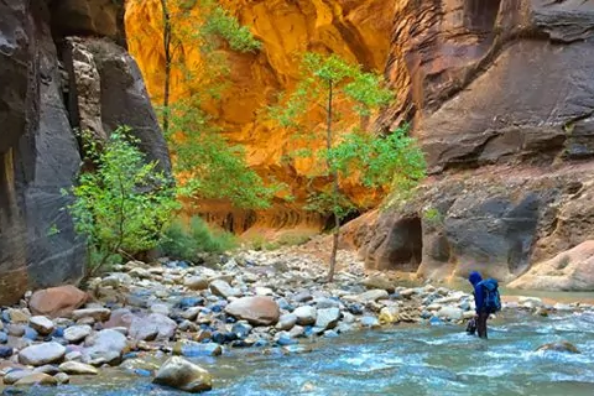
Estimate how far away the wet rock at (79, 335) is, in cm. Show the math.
Endpoints: (63, 338), (91, 327)
Actual span: about 39.0 cm
Apparent span = sqrt((91 - 63)^2 + (338 - 327)^2) = 30 px
Focal length: about 680 px
Depth = focal length * actual span / apparent span = 680 * 39.0 / 30 = 884.0 cm
